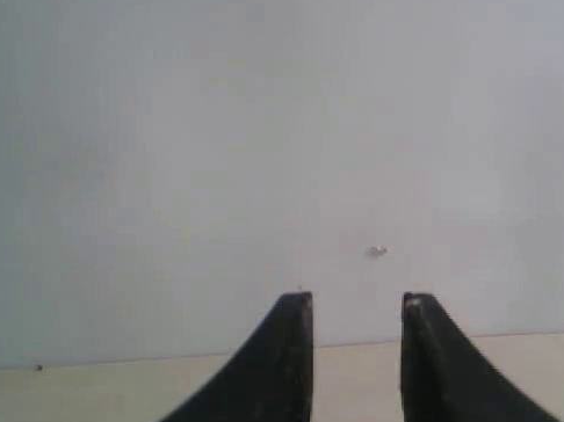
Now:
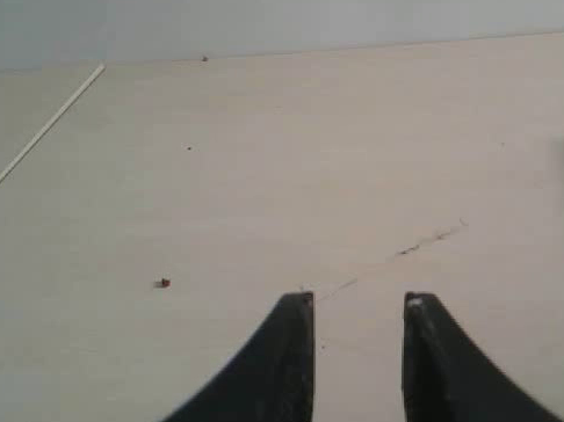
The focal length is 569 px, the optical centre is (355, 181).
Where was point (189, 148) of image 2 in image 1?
out of view
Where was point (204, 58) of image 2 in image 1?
[38, 366]
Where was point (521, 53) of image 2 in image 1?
[362, 372]
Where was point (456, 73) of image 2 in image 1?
hidden
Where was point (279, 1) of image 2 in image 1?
[128, 316]
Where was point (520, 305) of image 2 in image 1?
out of view
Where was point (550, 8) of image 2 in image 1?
[387, 323]
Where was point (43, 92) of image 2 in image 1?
out of view
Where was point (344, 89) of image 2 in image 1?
hidden
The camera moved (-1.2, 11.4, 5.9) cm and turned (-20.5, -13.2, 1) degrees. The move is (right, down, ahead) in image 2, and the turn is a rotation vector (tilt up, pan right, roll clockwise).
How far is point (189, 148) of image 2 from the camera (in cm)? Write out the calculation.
Same point in image 1: out of view, so can't triangulate
Depth ~ 52.7 cm
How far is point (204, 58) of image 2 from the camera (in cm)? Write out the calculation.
Same point in image 1: (38, 366)
Lens distortion: small
Without the rotation = (38, 366) rotated by (20.5, 13.2, -1) degrees = (205, 152)
Disparity in y = 152 - 58 = 94 px
Pixels from centre = 152 - 181 = -29 px
Depth = (focal length * move down - pixels from centre * move ahead) / disparity = (569 * 11.4 - (-29) * 5.9) / 94 = (6486.6 - (-171.1)) / 94 = 6657.7 / 94 = 70.8 cm
